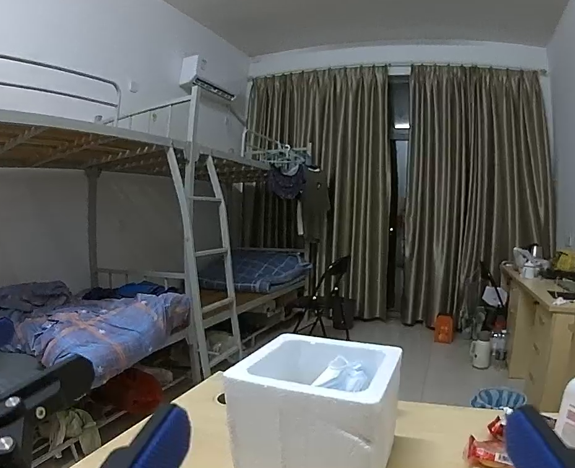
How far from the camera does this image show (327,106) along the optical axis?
3.981 meters

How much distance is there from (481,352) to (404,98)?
272.6 cm

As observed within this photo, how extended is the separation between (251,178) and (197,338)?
2042 millimetres

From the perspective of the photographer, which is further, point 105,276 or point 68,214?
point 105,276

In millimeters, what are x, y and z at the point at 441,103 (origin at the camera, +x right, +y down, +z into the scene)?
(1487, -1375, 3465)

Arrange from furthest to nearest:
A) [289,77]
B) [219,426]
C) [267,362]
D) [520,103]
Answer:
[289,77] > [520,103] > [219,426] > [267,362]

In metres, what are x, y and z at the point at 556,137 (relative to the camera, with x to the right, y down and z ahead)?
(2.548, -1.075, 2.968)

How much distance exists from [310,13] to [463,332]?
11.541ft

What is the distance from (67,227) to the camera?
2342mm

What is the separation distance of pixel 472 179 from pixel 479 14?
1693 millimetres

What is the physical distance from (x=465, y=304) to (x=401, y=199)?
4.257ft

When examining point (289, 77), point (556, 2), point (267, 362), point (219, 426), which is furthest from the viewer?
point (289, 77)

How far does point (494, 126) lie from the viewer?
10.766 ft

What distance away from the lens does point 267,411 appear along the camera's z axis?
37.3cm

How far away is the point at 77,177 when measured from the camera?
2.417 metres

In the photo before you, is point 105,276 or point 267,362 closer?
point 267,362

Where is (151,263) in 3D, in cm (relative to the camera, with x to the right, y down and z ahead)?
(-117.3, 21.5, 312.8)

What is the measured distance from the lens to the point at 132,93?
2840mm

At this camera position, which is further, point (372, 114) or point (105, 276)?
point (372, 114)

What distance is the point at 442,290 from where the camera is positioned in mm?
3450

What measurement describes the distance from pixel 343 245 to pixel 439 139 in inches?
58.00

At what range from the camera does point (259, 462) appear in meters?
0.384

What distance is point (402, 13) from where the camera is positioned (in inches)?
123.66
